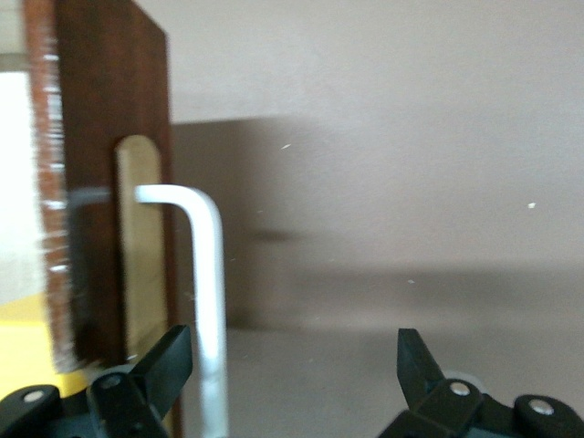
Where along the depth axis is the surface at (x=82, y=276), counting from the camera? (in cm) Just the number.
12.2
Work out how far the surface at (x=473, y=158) is from the camera's viewpoint. (in cm) Just the number.
26.1
Camera-to-surface at (x=84, y=160) range? (in cm) Just the number.
12.4
